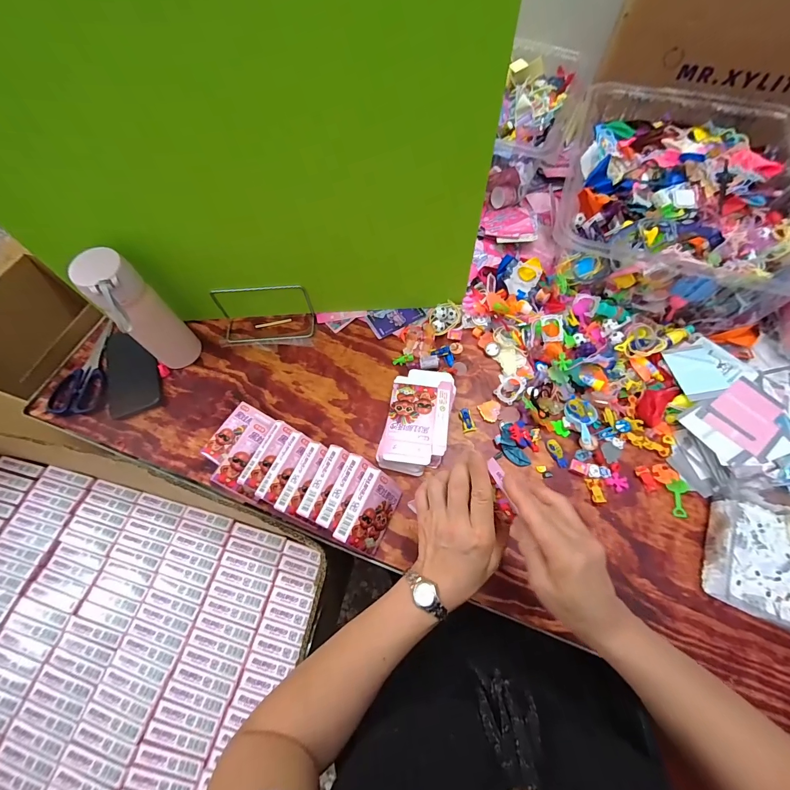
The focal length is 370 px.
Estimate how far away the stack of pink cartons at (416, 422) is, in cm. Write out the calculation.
Edge pixels: (431, 370), (407, 474)
True size ≈ 15.5 cm
Apparent size = √((431 - 407)² + (474 - 370)²) = 107 px
Depth = focal length · true size / apparent size = 370 · 15.5 / 107 = 53.6 cm
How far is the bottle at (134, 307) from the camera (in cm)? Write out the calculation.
Edge pixels: (80, 252), (191, 364)
True size ≈ 22.3 cm
Apparent size = √((191 - 80)² + (364 - 252)²) = 158 px
Depth = focal length · true size / apparent size = 370 · 22.3 / 158 = 52.2 cm
